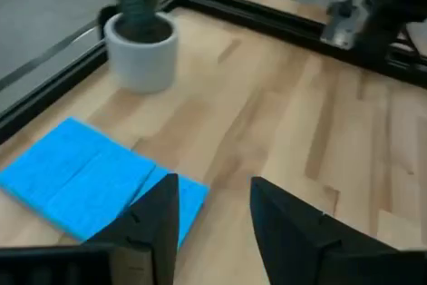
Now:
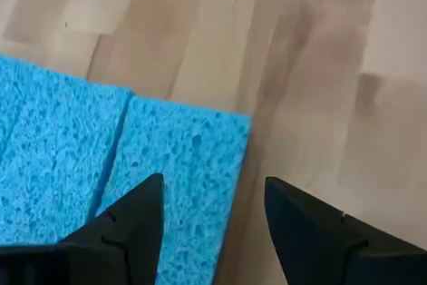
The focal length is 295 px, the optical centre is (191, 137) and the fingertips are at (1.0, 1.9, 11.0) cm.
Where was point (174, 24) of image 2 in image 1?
[182, 143]
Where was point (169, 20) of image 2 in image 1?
[180, 141]
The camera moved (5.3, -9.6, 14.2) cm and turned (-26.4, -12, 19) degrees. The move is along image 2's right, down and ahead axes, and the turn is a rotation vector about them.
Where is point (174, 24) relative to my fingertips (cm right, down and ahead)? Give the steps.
Same point in image 1: (182, 143)
Lens distortion: small
With the camera's turn undone = (182, 143) rotated by (26.4, 12, -19) degrees = (225, -9)
Shift in x = 225 - 174 = 51 px
Pixels from centre = 225 - 191 = 34 px
Depth = (focal length * move right - pixels from centre * move ahead) / shift = (295 * 5.3 - 34 * 14.2) / 51 = (1563.5 - 482.8) / 51 = 1080.7 / 51 = 21.2 cm
Right of the camera = (x - centre x) * depth / focal length = (174 - 191) * 21.2 / 295 = -1.2 cm
Down from the camera = (y - centre y) * depth / focal length = (24 - 137) * 21.2 / 295 = -8.1 cm
From the fingertips = (right, down, depth) - fingertips = (-1.2, -8.1, 21.2) - (1.0, 1.9, 11.0) = (-2.2, -10.0, 10.2) cm
Is that point where the fingertips would close? no
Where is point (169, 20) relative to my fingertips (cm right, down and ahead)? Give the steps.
Same point in image 1: (180, 141)
Lens distortion: small
With the camera's turn undone = (180, 141) rotated by (26.4, 12, -19) degrees = (222, -10)
Shift in x = 222 - 169 = 53 px
Pixels from centre = 222 - 191 = 31 px
Depth = (focal length * move right - pixels from centre * move ahead) / shift = (295 * 5.3 - 31 * 14.2) / 53 = (1563.5 - 440.2) / 53 = 1123.3 / 53 = 21.2 cm
Right of the camera = (x - centre x) * depth / focal length = (169 - 191) * 21.2 / 295 = -1.6 cm
Down from the camera = (y - centre y) * depth / focal length = (20 - 137) * 21.2 / 295 = -8.4 cm
From the fingertips = (right, down, depth) - fingertips = (-1.6, -8.4, 21.2) - (1.0, 1.9, 11.0) = (-2.6, -10.3, 10.2) cm
Is that point where the fingertips would close? no
